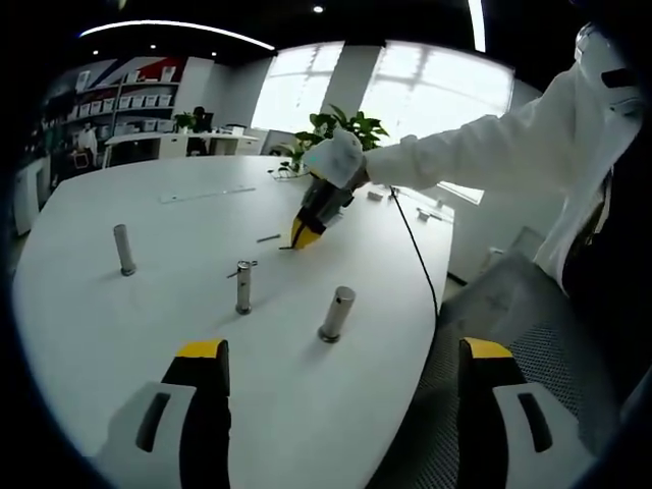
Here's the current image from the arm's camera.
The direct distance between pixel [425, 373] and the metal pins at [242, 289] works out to 257 millimetres.
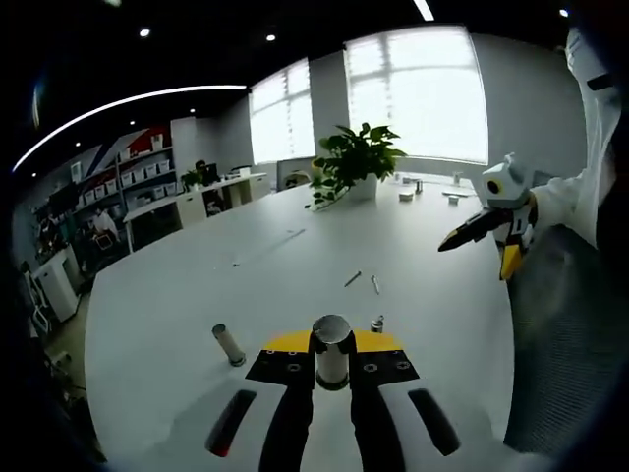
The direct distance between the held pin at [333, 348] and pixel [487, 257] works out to 498 millimetres.
